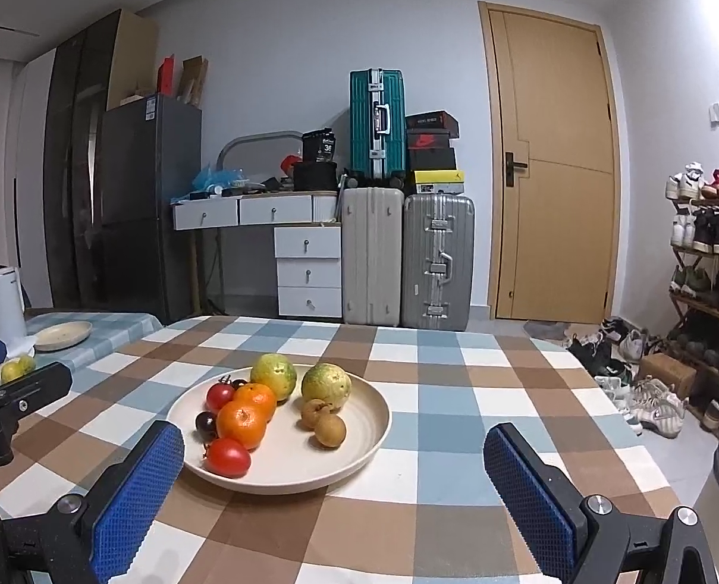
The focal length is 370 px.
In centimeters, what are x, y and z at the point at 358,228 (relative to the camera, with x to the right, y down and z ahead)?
(-0.1, -31.8, 180.1)

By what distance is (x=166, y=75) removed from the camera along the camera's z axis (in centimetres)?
197.8

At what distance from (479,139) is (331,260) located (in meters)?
1.244

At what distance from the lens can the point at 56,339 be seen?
2.279ft

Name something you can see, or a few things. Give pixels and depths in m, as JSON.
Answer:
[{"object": "dark plum", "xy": [207, 421], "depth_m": 0.279}, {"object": "beige plate", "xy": [364, 426], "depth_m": 0.316}]

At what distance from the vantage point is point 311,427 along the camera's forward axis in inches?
12.38

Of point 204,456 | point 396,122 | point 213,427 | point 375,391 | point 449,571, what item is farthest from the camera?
point 396,122

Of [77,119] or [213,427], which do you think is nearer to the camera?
[213,427]

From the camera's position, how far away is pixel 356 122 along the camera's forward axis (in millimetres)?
1747

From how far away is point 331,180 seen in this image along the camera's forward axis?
1865 mm

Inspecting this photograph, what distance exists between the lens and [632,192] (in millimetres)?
1931

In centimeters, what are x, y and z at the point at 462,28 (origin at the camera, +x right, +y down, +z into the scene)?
(72.1, -179.3, 192.9)

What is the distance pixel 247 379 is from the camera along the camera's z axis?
0.380 meters

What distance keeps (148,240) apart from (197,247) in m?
0.335

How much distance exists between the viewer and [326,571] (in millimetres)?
166

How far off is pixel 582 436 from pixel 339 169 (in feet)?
5.987

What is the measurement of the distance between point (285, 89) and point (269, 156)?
0.492 meters

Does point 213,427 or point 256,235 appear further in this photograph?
point 256,235
